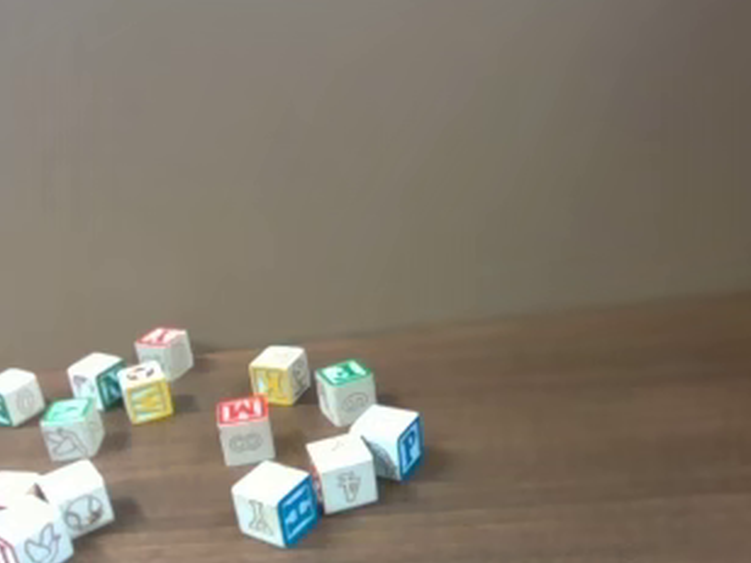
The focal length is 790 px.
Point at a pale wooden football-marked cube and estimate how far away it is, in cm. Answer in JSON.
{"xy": [274, 491], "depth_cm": 40.4}
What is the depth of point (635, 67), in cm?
54.6
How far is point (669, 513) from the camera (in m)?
0.39
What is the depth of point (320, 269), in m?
0.62
